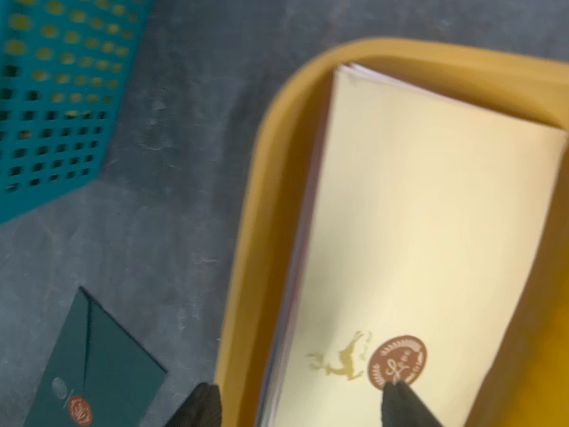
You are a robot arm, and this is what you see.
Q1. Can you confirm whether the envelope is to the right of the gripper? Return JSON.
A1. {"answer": false}

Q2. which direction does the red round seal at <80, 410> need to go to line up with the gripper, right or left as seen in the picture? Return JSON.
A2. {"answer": "right"}

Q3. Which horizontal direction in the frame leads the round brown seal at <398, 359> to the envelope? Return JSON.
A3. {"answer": "left"}

